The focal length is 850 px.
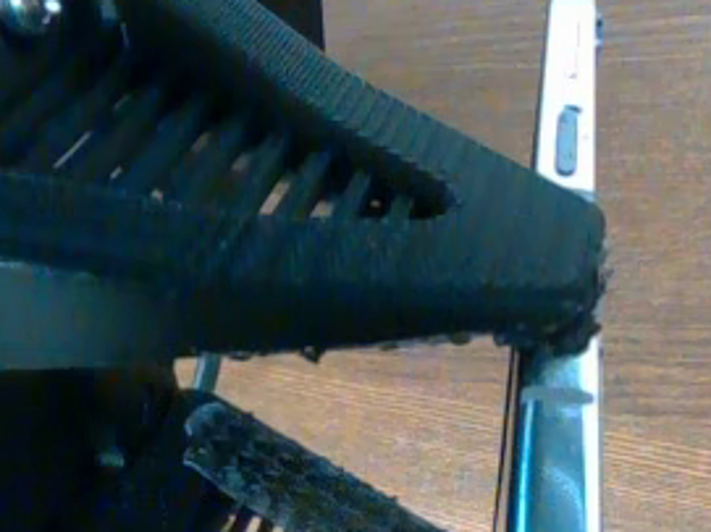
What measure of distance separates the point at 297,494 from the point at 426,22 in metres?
0.408

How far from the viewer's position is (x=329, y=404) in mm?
425

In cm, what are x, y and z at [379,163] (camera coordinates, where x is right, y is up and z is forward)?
(0.3, 1.0, 8.4)

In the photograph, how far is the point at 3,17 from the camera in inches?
3.52

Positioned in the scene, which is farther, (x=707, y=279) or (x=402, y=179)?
(x=707, y=279)

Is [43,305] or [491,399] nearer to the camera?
[43,305]

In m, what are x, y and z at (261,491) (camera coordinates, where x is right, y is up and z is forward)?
(-0.016, -0.039, 0.151)

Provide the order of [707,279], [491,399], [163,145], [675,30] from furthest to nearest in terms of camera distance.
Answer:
[675,30] → [491,399] → [707,279] → [163,145]

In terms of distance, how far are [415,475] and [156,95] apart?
305 millimetres

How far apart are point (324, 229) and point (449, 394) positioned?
316 millimetres

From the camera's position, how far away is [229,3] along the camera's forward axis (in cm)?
9.5

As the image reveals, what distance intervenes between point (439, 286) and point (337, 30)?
1.678 ft

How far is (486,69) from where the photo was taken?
1.511ft

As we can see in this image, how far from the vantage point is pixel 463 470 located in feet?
1.183

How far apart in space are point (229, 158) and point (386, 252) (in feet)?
0.073

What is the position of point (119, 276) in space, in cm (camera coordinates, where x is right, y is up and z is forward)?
(-1.8, -0.1, 7.1)

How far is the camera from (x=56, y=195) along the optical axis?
2.84 inches

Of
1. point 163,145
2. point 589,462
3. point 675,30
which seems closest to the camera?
point 589,462

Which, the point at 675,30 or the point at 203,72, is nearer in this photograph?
the point at 203,72

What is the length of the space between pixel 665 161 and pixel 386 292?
0.324 m

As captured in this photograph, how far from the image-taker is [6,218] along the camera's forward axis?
0.070 metres

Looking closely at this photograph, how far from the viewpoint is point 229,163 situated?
8.8 centimetres

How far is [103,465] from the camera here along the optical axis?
0.155 metres
